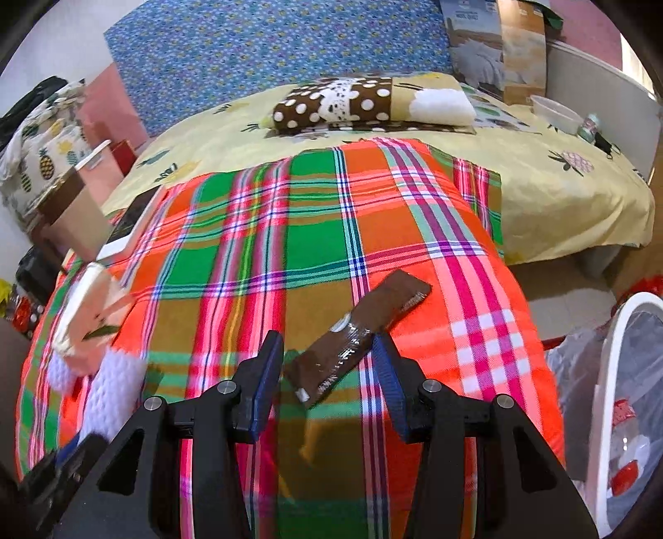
Depth of point 350,477 from the viewer?
Answer: About 9.3 centimeters.
depth from camera for point 318,327
Answer: 14.7 centimeters or so.
What is the direct line distance between point 350,477 and point 269,275?
Answer: The distance is about 13.7 centimeters.
Depth to point 269,275, please.
Answer: Looks like 17.7 centimeters.
